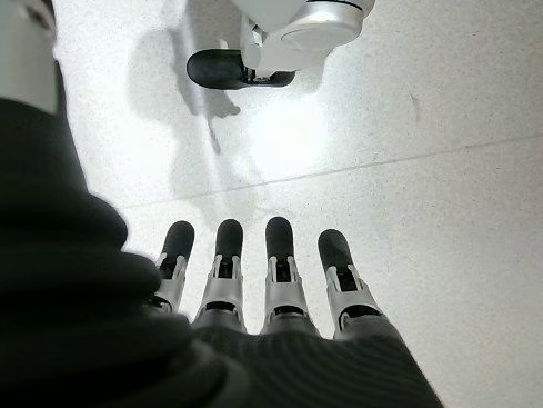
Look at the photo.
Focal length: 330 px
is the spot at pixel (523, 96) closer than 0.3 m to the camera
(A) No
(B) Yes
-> A
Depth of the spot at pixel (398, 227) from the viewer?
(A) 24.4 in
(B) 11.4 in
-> A
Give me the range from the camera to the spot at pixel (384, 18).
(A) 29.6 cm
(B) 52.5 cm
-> B
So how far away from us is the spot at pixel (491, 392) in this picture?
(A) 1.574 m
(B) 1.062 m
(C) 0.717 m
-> C
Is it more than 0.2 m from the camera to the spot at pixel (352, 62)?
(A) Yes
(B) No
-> A
